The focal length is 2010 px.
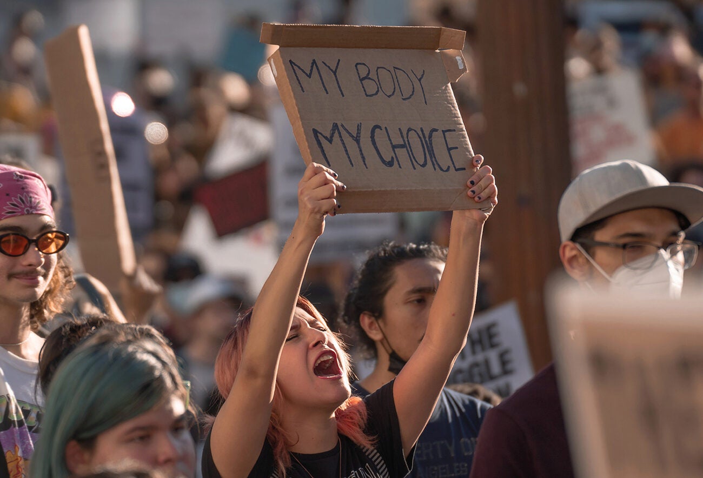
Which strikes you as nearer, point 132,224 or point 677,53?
point 132,224

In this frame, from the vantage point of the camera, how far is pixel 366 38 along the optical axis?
523 centimetres

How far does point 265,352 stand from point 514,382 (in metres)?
3.63

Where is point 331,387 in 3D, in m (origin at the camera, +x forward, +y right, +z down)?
(5.04, -0.05, 0.37)

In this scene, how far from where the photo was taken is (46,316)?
21.5 ft

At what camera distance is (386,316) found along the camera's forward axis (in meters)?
6.79

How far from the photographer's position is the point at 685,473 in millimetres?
2254

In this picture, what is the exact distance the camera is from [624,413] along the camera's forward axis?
226 cm

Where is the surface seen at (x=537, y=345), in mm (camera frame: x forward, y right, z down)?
(9172, 851, 488)

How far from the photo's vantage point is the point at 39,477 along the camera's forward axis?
4211 millimetres

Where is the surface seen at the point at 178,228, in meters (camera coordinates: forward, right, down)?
(18.25, -1.58, -0.09)

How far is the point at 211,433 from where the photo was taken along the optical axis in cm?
463

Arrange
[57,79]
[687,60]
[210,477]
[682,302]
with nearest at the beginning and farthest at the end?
[682,302]
[210,477]
[57,79]
[687,60]

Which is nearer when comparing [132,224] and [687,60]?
[132,224]

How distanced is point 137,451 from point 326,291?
876 centimetres

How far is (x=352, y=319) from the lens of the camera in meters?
7.16

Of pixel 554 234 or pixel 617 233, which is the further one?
pixel 554 234

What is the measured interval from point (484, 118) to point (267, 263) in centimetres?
647

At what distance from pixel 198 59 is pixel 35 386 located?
21514 millimetres

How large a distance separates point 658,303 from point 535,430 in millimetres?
2572

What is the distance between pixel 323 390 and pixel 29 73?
17467mm

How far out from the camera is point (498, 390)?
800 centimetres

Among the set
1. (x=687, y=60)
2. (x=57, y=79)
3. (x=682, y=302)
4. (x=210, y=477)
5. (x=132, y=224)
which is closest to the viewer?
(x=682, y=302)
